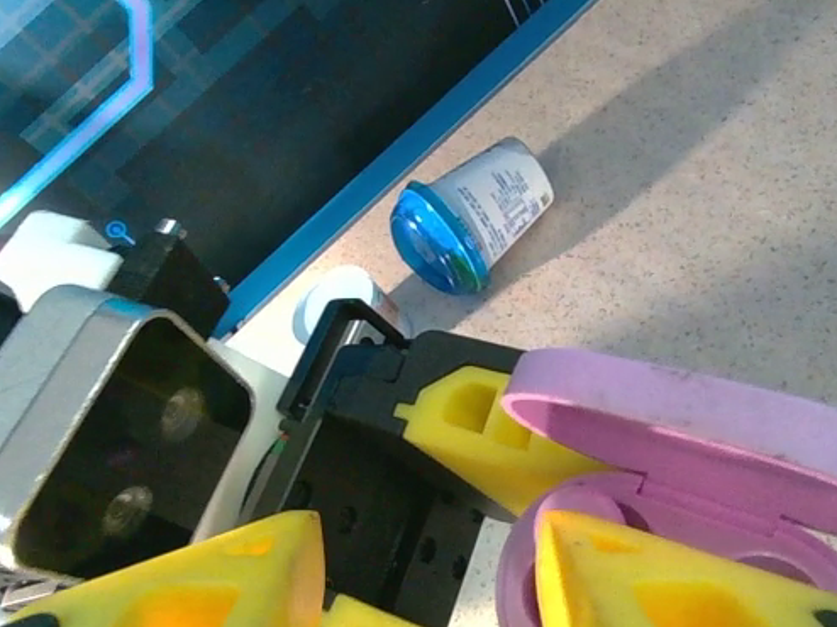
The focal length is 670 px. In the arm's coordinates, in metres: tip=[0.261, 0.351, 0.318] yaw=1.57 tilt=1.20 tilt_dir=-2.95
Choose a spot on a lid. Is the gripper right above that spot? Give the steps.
Lid: pixel (434, 241)
Going straight down, the gripper lands: below the picture
Error right in the picture ≈ -0.109 m
Error up in the picture ≈ 0.312 m
Picture right, in the arm's axes = (cos(yaw), sin(yaw)) = (cos(1.57), sin(1.57)) = (0.001, 1.000)
Picture up, in the arm's axes = (-sin(yaw), cos(yaw)) = (-1.000, 0.001)
Move = error right * picture right + error up * picture up = -0.109 * (0.001, 1.000) + 0.312 * (-1.000, 0.001) = (-0.312, -0.109) m
Goal = tip + move = (0.261, 0.351) + (-0.312, -0.109) = (-0.051, 0.242) m
Length of the move = sqrt((-0.312)^2 + (-0.109)^2) = 0.330 m
Lined up (within 0.02 m)? 0.330 >= 0.02, so no
